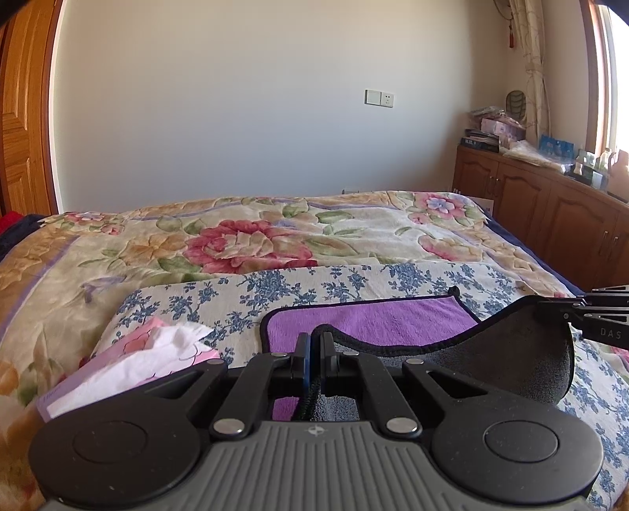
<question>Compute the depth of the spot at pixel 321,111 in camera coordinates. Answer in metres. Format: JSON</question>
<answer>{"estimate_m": 1.39}</answer>
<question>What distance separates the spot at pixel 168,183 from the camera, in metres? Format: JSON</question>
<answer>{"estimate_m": 1.40}</answer>
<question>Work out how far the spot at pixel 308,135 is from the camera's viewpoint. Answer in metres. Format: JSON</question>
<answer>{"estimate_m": 1.44}</answer>
